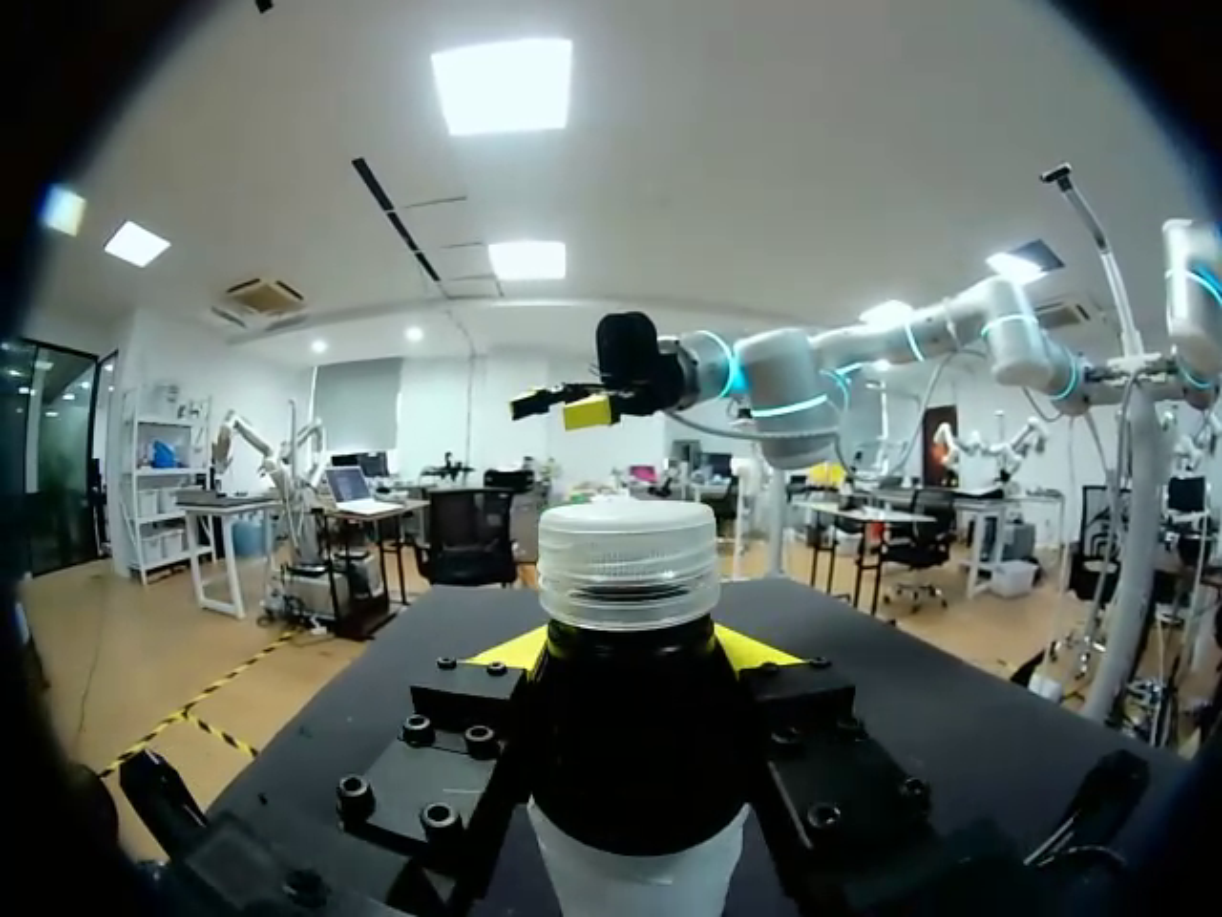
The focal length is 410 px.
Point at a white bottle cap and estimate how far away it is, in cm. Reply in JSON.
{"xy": [625, 564], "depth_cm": 8.6}
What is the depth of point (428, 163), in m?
1.248
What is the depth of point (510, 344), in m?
3.526
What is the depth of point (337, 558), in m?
1.763
